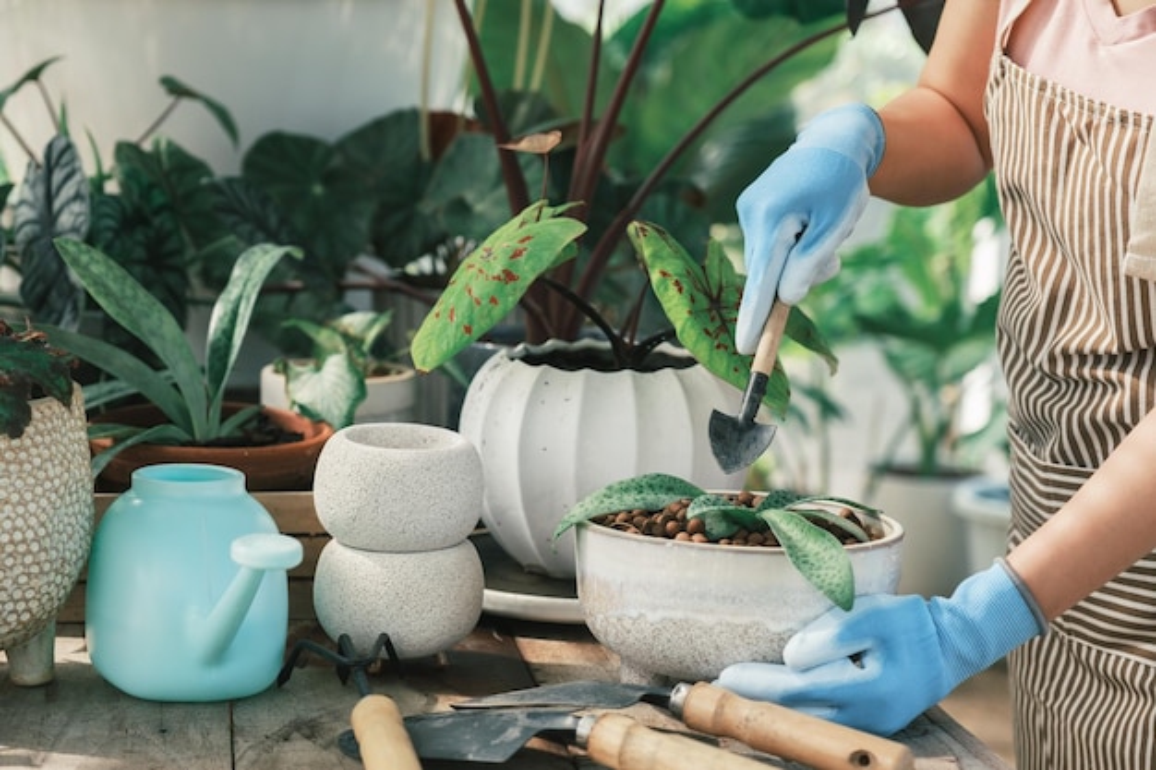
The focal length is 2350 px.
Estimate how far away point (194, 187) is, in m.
2.324
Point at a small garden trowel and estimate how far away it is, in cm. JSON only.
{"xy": [745, 427], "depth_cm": 164.5}
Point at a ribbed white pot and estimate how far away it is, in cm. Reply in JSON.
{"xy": [584, 440], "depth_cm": 178.6}
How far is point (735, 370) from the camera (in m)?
1.729
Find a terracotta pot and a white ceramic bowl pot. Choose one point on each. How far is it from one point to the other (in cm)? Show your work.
Terracotta pot: at (240, 458), depth ≈ 173.4 cm
White ceramic bowl pot: at (706, 599), depth ≈ 153.5 cm
Gap in the image plane ≈ 34.4 cm
Depth gap = 173.4 - 153.5 = 19.9 cm
Distance = sqrt(gap in the image plane^2 + depth gap^2) = sqrt(34.4^2 + 19.9^2) = 39.7 cm
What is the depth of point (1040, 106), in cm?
182.1
